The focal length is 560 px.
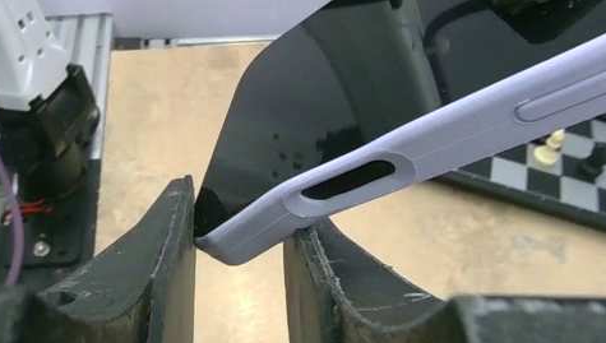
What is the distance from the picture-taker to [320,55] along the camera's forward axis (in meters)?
0.130

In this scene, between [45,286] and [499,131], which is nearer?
[499,131]

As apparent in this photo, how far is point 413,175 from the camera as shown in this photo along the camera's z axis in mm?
96

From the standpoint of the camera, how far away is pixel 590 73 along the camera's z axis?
7.4 cm

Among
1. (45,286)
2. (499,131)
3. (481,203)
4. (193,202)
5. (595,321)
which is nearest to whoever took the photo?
(595,321)

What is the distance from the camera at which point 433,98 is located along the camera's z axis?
89mm

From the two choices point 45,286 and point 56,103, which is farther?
point 45,286

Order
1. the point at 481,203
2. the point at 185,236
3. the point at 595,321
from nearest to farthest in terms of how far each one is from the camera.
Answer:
the point at 595,321 < the point at 185,236 < the point at 481,203

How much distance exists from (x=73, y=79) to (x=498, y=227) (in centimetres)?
43.9

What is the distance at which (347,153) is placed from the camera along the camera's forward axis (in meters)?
0.098

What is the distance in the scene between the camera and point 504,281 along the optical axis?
55.3cm

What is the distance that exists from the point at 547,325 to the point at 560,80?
49 millimetres

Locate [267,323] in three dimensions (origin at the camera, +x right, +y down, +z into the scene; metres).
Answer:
(-0.033, 0.133, 0.499)

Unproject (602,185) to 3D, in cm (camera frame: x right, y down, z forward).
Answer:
(31.4, 1.3, 61.6)

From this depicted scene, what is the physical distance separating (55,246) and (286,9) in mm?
458

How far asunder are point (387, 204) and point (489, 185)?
0.108 m

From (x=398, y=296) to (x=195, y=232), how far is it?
0.056 m

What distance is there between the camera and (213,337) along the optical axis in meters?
0.485

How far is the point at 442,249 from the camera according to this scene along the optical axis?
0.568m

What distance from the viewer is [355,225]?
57.4 centimetres

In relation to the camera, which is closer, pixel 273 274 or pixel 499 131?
pixel 499 131

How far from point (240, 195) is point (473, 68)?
0.054 metres

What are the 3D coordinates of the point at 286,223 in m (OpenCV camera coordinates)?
(-0.004, 0.010, 0.110)
